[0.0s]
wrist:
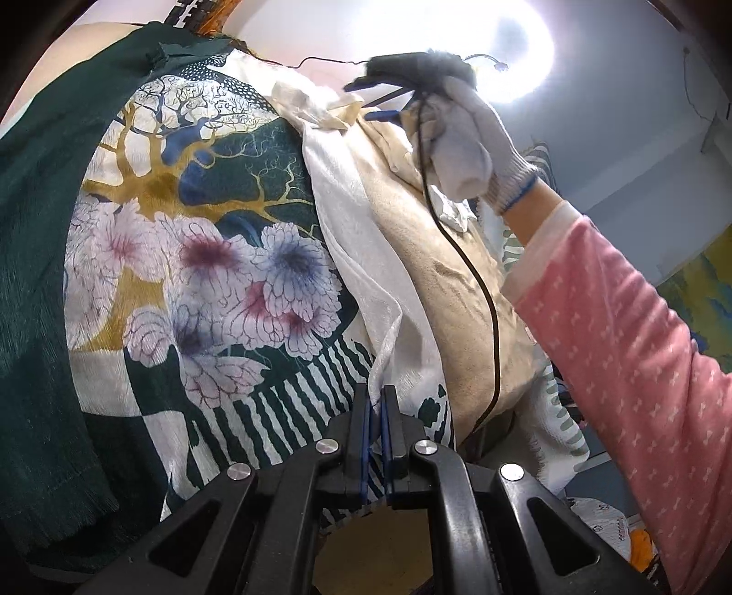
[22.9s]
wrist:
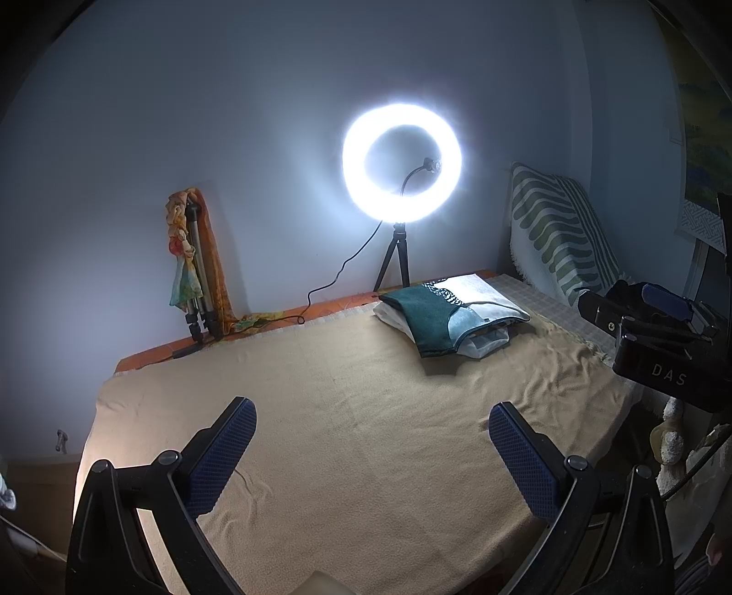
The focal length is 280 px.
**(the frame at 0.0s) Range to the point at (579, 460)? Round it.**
25 inches

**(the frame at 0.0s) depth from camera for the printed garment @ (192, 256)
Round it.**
4 inches

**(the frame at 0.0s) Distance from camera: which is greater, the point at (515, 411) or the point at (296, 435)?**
the point at (515, 411)

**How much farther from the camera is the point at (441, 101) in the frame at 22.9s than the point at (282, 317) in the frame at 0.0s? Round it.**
18 inches

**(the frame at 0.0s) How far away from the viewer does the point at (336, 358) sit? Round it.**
6 inches

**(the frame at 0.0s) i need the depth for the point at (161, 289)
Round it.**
4 inches

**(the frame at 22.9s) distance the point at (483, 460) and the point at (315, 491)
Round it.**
9 inches

